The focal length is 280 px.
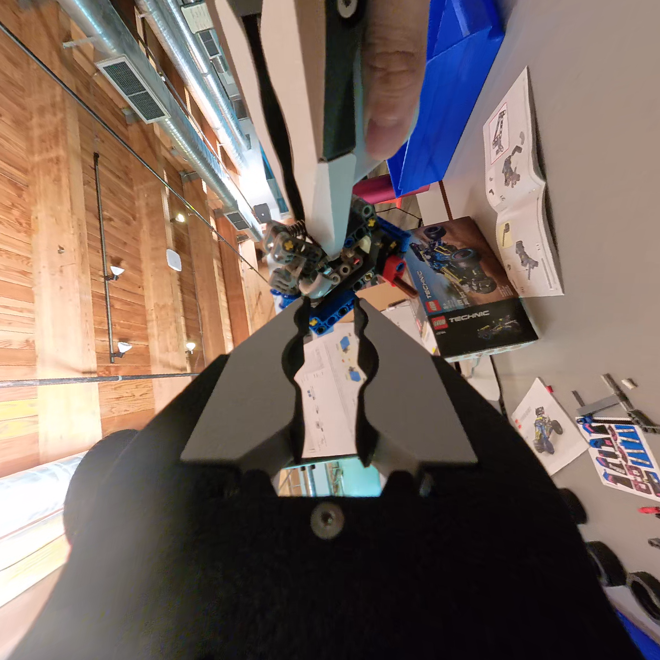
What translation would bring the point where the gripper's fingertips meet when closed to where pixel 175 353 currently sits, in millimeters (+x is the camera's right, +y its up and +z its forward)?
(-1897, -304, 3248)

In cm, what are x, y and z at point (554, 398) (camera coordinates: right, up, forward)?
(31.5, -9.6, 38.8)

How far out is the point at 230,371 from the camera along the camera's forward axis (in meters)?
0.088

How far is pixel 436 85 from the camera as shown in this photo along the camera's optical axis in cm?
37.9

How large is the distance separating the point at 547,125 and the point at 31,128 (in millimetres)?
3996

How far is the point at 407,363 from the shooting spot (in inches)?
3.63

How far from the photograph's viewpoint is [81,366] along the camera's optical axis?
84.88 inches

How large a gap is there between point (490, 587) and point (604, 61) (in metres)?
0.398

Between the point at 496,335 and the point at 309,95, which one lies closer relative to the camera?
the point at 309,95

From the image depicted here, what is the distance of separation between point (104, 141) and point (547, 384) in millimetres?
4936

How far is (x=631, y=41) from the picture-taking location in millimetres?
218

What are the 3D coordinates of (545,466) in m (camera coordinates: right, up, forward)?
(0.335, -0.212, 0.430)

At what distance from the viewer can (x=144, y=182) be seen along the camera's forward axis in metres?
3.780

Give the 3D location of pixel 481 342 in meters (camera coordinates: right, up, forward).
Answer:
(0.219, -0.018, 0.399)

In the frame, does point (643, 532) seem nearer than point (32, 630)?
No

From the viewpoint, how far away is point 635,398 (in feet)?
0.897

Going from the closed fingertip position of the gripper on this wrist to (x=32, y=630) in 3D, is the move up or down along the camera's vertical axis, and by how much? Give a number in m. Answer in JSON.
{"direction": "down", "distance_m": 0.060}

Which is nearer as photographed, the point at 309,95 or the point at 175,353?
the point at 309,95

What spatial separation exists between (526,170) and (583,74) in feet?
0.301

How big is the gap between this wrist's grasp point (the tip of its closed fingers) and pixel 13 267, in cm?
323.1

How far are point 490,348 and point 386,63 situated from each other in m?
0.390

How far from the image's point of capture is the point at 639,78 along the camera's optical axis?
0.218 metres

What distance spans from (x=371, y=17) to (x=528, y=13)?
40.1cm

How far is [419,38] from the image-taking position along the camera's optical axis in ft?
0.268

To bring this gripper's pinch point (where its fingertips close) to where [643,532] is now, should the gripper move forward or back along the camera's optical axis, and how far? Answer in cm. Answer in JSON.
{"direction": "forward", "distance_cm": 14.1}

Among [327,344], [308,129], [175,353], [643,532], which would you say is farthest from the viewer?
[175,353]

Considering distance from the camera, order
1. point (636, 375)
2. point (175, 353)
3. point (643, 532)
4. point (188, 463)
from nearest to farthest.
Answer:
point (188, 463), point (636, 375), point (643, 532), point (175, 353)
